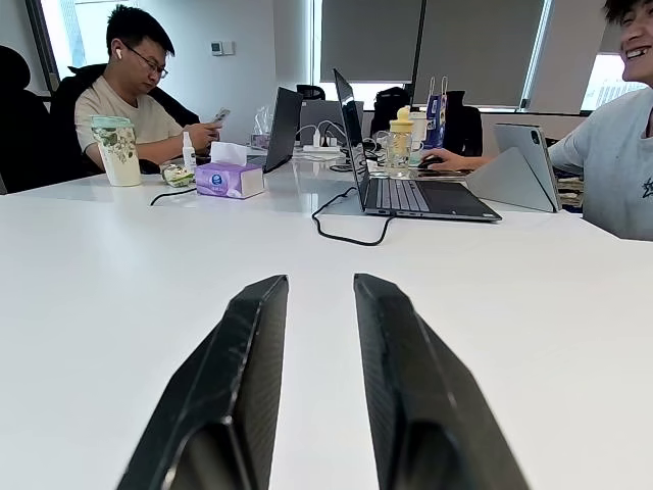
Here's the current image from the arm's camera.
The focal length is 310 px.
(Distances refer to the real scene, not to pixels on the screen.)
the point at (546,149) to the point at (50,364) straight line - 79.9 centimetres
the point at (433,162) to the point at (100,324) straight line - 102.0 centimetres
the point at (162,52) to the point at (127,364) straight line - 117.3 centimetres
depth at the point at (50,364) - 23.5 centimetres
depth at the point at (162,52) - 102.7 centimetres
